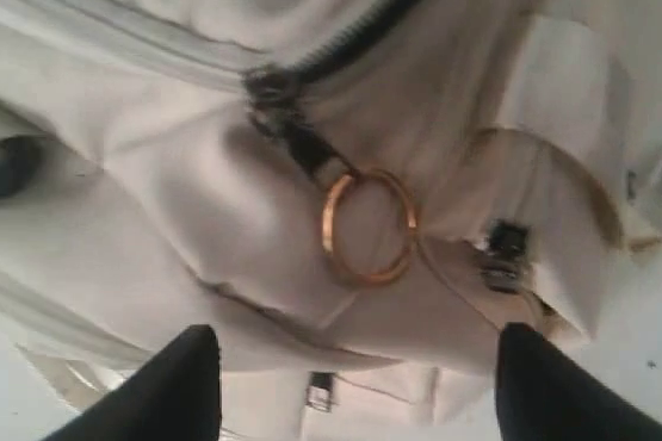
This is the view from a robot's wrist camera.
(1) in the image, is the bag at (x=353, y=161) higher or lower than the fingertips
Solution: higher
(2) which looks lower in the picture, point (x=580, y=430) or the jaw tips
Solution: point (x=580, y=430)
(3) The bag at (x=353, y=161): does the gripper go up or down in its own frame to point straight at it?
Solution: up
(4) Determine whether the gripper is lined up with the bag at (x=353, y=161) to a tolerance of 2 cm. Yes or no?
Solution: no
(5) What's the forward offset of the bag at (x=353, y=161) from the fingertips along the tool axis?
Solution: 3.5 cm
